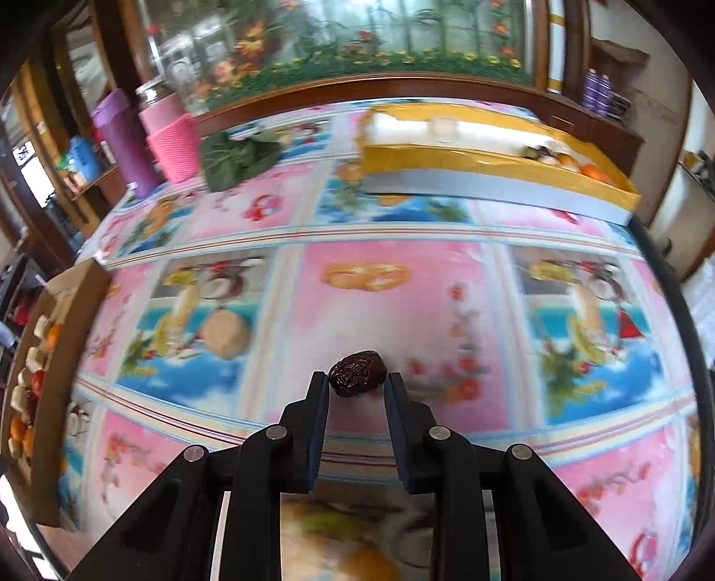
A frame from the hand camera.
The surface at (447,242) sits 18 cm from the camera.
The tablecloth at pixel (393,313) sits 15 cm from the camera.
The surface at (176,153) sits 30 cm from the camera.
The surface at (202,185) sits 31 cm from the camera.
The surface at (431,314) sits 15 cm from the camera.
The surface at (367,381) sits 13 cm from the camera.
